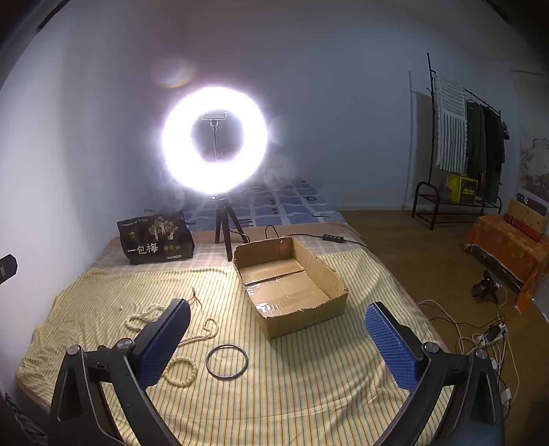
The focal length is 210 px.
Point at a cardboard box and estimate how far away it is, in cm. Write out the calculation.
Pixel: (294, 291)
Edge pixels: (248, 298), (325, 264)
Apparent span = sqrt((325 - 248)**2 + (298 - 264)**2) = 84 px
Real span ~ 18.2 cm
Distance from the camera = focal length * real span / apparent span = 210 * 18.2 / 84 = 45.5 cm
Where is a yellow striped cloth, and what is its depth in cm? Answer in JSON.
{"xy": [319, 384], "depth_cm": 25.7}
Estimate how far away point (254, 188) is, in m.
1.358
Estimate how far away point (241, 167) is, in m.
0.546
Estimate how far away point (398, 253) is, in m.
1.244
